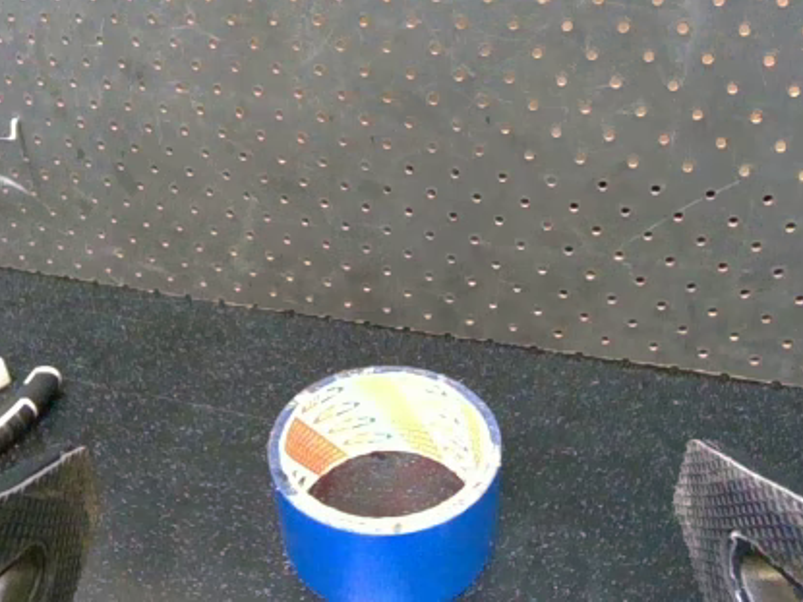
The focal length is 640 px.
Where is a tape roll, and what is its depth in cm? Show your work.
Location: (405, 556)
Opposite edges: (273, 483), (498, 483)
Apparent size = 498 - 273 = 225 px
True size: about 8.4 cm
Depth = focal length * true size / apparent size = 640 * 8.4 / 225 = 23.9 cm
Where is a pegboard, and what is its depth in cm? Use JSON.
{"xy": [643, 155], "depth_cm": 31.9}
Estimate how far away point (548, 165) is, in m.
0.34
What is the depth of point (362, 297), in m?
0.40
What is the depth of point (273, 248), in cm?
40.9
